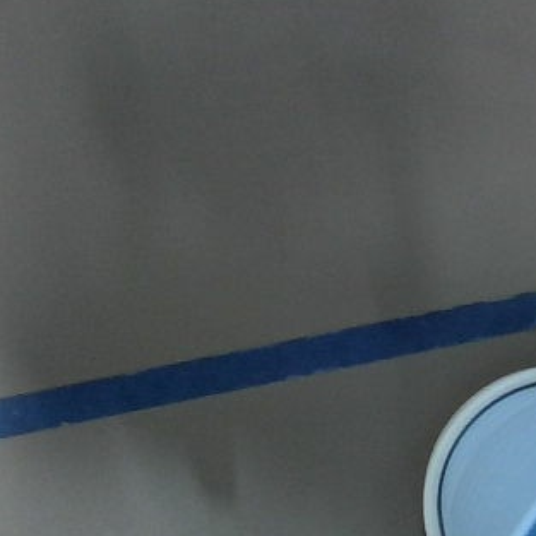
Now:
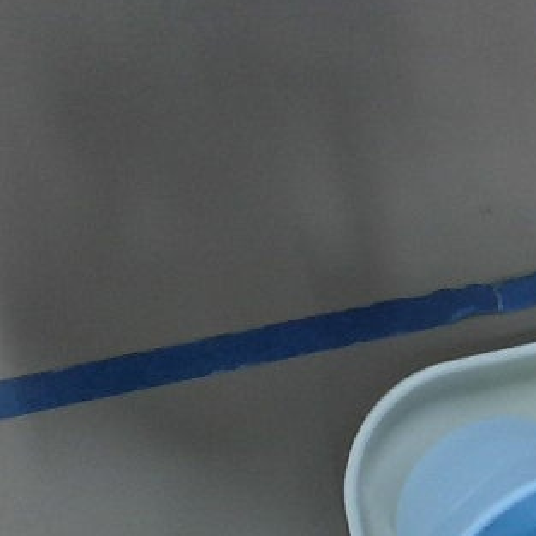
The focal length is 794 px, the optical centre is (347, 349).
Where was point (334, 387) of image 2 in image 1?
[413, 393]
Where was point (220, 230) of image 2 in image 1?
[298, 230]
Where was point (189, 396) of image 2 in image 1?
[265, 400]
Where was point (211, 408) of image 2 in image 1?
[287, 413]
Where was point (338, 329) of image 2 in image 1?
[417, 333]
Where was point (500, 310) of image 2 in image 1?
out of view
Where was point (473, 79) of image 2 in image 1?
out of view
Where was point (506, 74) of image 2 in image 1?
out of view
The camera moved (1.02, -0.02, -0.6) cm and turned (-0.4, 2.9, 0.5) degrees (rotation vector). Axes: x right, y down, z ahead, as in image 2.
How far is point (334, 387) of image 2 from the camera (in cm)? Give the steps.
Match in image 1: (413, 393)
Lens distortion: small
Without the rotation = (413, 393) rotated by (0.4, -2.9, -0.5) degrees = (373, 387)
Shift in x = 373 - 334 = 39 px
Pixels from centre = 373 - 347 = 26 px
Depth = (focal length · move right - pixels from centre · move ahead) / shift = (794 · 1.02 - 26 · (-0.6)) / 39 = (809.88 - (-15.6)) / 39 = 825.48 / 39 = 21.2 cm
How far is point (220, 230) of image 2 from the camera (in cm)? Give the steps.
Match in image 1: (298, 230)
Lens distortion: small
Without the rotation = (298, 230) rotated by (0.4, -2.9, -0.5) degrees = (256, 224)
Shift in x = 256 - 220 = 36 px
Pixels from centre = 256 - 347 = -91 px
Depth = (focal length · move right - pixels from centre · move ahead) / shift = (794 · 1.02 - (-91) · (-0.6)) / 36 = (809.88 - 54.6) / 36 = 755.28 / 36 = 21.0 cm
